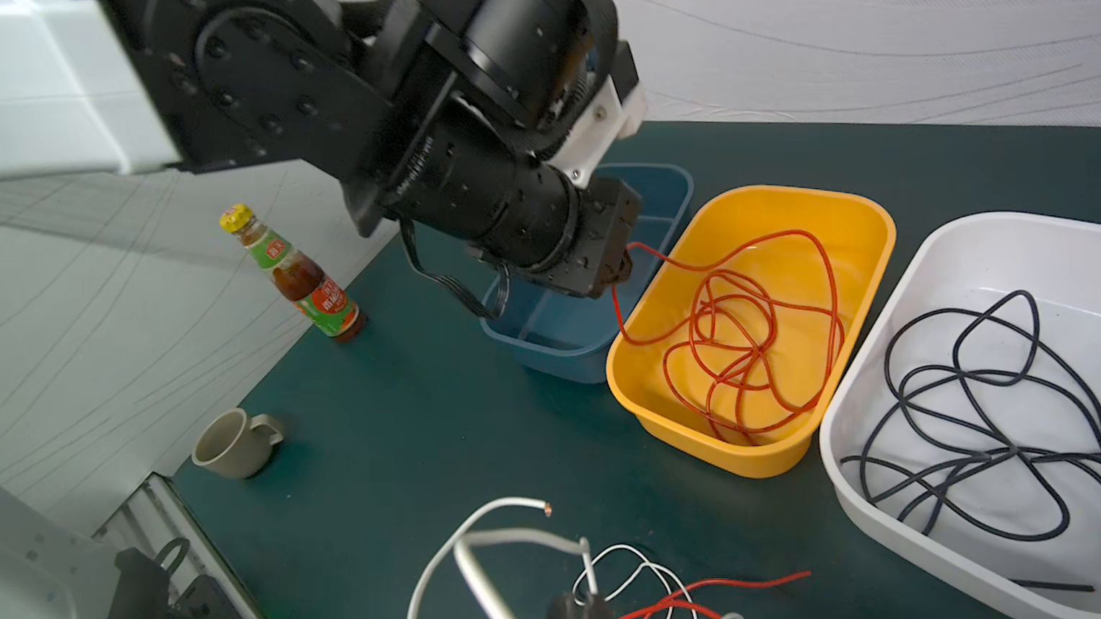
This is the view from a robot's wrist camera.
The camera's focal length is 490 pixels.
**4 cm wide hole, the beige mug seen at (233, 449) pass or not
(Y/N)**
N

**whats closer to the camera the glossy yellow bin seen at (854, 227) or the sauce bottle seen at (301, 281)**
the glossy yellow bin

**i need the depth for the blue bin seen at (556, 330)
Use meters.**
0.532 m

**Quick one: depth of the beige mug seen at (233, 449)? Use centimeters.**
52.5 cm

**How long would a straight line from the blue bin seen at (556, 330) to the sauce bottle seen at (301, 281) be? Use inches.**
12.3 in

